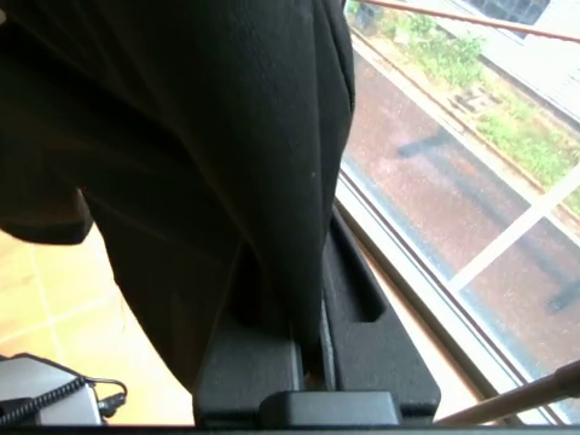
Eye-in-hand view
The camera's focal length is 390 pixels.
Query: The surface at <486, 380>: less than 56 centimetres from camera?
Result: no
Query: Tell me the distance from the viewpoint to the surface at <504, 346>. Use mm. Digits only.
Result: 1108
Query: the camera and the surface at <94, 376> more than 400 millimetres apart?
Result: yes
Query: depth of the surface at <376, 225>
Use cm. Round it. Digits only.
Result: 131
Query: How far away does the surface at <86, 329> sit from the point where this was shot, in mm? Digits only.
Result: 959
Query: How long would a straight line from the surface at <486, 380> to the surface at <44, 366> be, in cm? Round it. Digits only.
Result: 106
